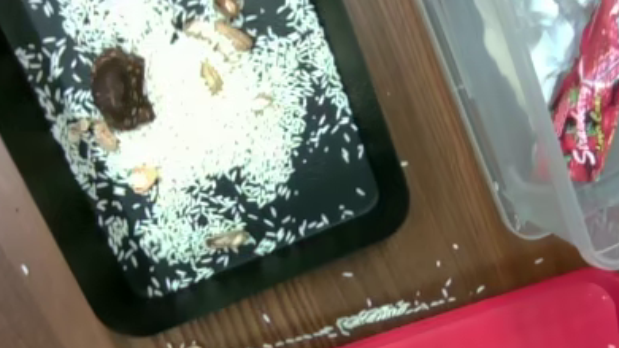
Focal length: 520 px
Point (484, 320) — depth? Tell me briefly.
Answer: The camera is 34.9 centimeters from point (484, 320).
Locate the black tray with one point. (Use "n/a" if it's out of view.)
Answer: (369, 221)
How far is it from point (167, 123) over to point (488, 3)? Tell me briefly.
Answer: 20.7 centimeters
